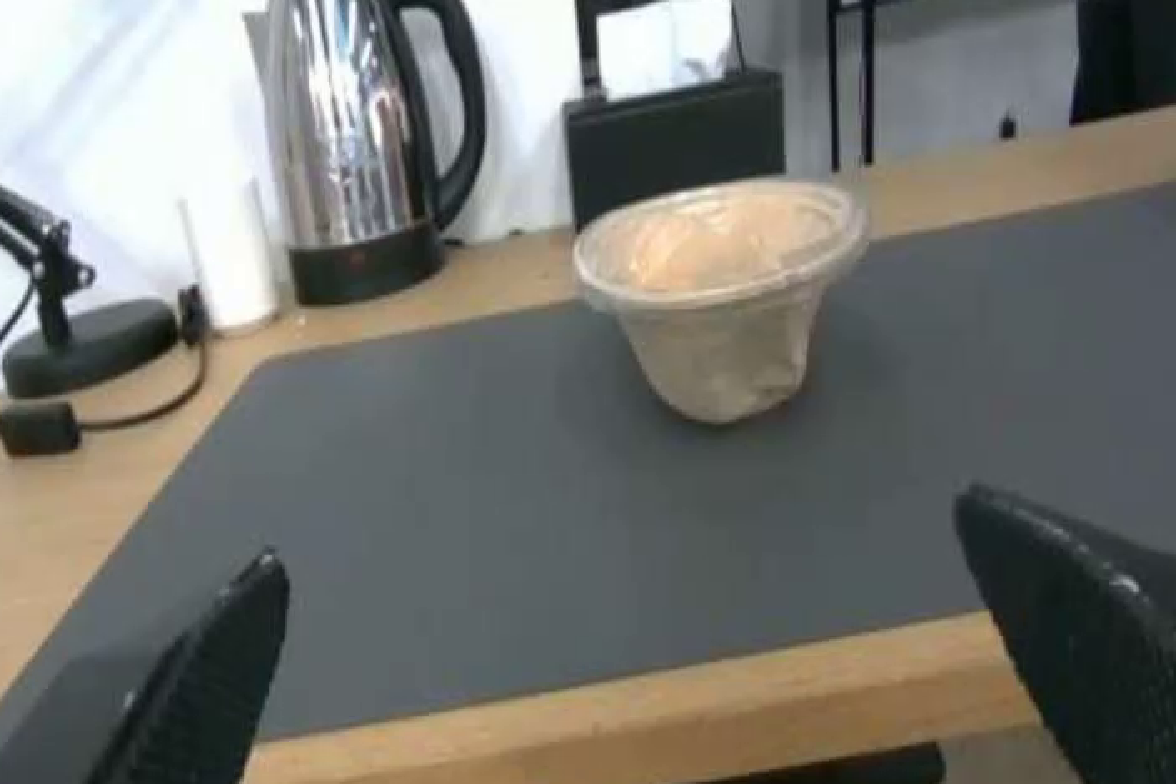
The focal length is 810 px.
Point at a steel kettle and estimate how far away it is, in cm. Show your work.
Location: (367, 201)
Opposite edges: (267, 129), (484, 106)
Size in pixels = √((484 - 267)² + (129 - 106)²) = 218 px
True size ≈ 20.0 cm
Depth = focal length · true size / size in pixels = 810 · 20.0 / 218 = 74.3 cm
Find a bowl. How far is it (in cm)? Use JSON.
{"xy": [729, 359], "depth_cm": 37.8}
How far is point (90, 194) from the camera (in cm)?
88.0
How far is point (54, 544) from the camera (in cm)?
43.9
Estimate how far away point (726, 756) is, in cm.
25.6
